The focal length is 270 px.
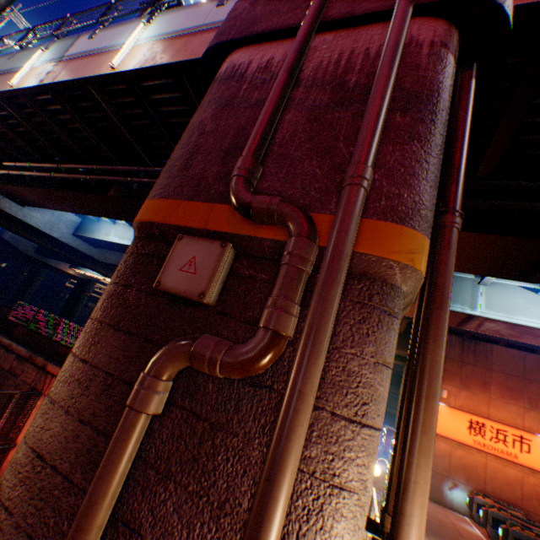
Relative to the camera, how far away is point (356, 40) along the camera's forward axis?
3.31 m

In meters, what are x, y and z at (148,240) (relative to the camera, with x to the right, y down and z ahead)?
(-1.37, -0.34, 3.05)

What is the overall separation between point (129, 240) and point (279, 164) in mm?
17460

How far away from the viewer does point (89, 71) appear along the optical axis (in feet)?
25.2

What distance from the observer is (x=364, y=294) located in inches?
82.1

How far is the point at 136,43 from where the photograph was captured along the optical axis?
24.2ft

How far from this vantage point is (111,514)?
1965 millimetres

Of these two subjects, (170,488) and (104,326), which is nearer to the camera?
(170,488)

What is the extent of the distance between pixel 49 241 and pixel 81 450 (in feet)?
75.3

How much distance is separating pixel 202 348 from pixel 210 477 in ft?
2.90

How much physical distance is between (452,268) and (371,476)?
1.79 m

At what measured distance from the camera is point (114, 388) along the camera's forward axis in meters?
2.39

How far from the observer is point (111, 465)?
178 cm

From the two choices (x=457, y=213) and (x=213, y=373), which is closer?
(x=213, y=373)

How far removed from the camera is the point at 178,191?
10.3 feet

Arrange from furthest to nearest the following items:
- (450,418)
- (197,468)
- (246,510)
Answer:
(450,418) → (197,468) → (246,510)

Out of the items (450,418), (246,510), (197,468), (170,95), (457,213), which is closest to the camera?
(246,510)

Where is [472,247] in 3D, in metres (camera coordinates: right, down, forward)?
(4.89, -0.54, 6.53)

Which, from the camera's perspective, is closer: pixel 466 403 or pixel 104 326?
pixel 104 326

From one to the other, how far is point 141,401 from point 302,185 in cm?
225

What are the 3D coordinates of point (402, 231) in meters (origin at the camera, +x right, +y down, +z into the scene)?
(1.07, -0.31, 2.18)

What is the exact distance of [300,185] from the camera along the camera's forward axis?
8.63ft

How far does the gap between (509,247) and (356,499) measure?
271 inches
